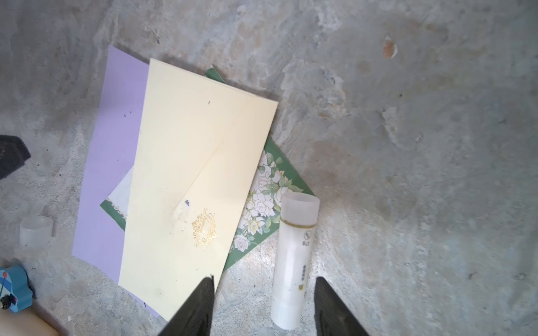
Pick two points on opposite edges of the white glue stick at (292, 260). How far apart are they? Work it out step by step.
Actual span ~ 2.5 cm
Opposite edges: (275, 259), (310, 262)
Span in pixels = sqrt((310 - 275)**2 + (262 - 259)**2) = 35 px
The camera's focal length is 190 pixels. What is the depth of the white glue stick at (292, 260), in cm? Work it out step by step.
Depth = focal length * actual span / span in pixels = 190 * 2.5 / 35 = 13.6 cm
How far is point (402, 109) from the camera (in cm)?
11.7
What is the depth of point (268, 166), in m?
0.147
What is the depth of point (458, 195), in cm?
11.5
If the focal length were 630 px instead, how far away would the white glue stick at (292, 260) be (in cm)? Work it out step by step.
Depth = focal length * actual span / span in pixels = 630 * 2.5 / 35 = 45.0 cm
